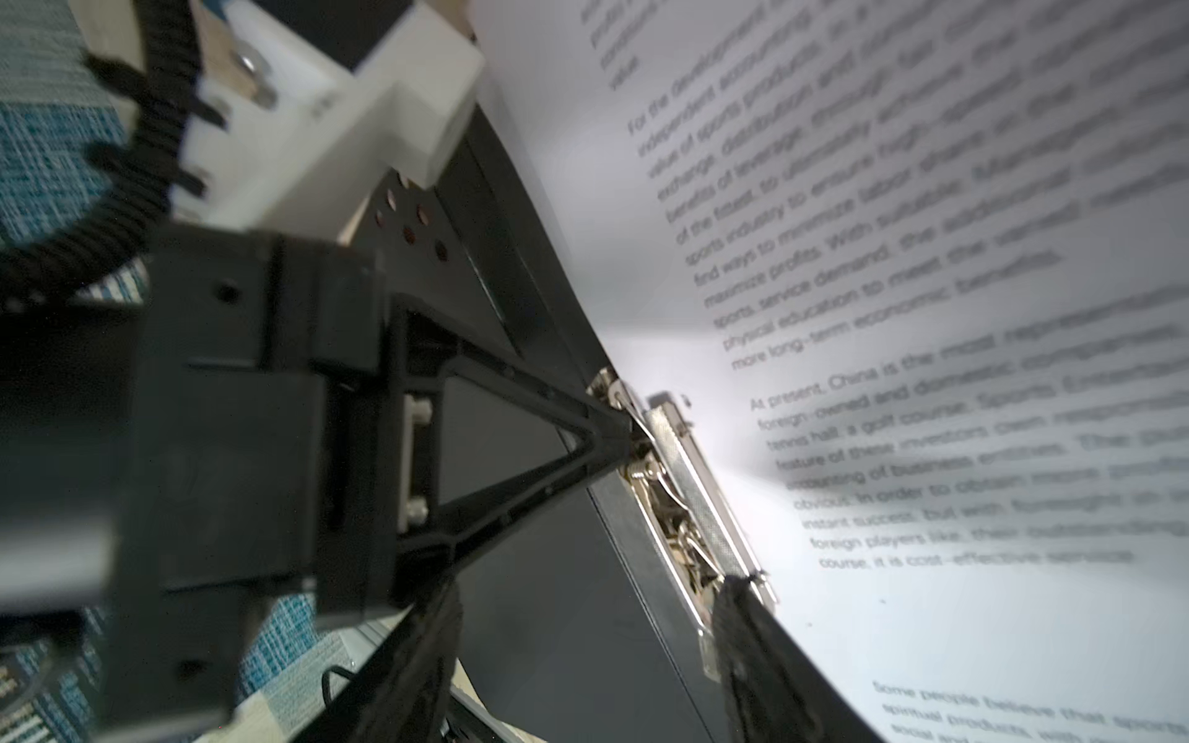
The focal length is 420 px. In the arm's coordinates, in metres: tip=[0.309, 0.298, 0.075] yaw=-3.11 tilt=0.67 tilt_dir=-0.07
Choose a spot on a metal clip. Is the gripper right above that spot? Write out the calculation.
Metal clip: pixel (695, 502)
Spot straight below the gripper: (688, 480)
Error right in the picture ≈ 0.003 m
Error up in the picture ≈ -0.008 m
Picture right, in the arm's axes = (cos(yaw), sin(yaw)) = (cos(-3.11), sin(-3.11)) = (-1.000, -0.032)
Picture up, in the arm's axes = (-sin(yaw), cos(yaw)) = (0.032, -1.000)
Move = error right × picture right + error up × picture up = 0.003 × (-1.000, -0.032) + (-0.008) × (0.032, -1.000) = (-0.003, 0.008) m
New position = tip + move = (0.309, 0.298) + (-0.003, 0.008) = (0.306, 0.306) m
Distance to move = √((-0.003)² + 0.008²) = 0.009 m
Lined up (within 0.02 m)? 0.009 < 0.02, so yes
